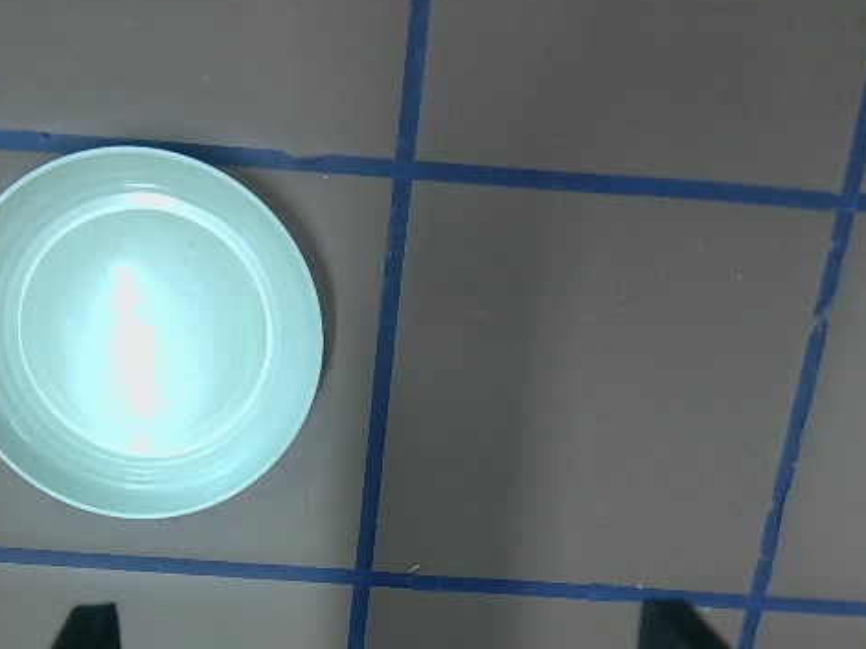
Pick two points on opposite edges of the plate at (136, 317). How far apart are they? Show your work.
Physical span ≈ 19.7 cm
Edges: (133, 148), (133, 517)
Span in pixels = 517 − 148 = 369 px
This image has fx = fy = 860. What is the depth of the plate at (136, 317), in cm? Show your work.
Distance = focal length × physical span / span in pixels = 860 × 19.7 / 369 = 45.9 cm
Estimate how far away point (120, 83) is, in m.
0.44
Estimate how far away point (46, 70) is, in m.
0.44
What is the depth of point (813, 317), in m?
0.47
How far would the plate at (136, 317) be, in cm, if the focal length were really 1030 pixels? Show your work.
Distance = focal length × physical span / span in pixels = 1030 × 19.7 / 369 = 55.0 cm
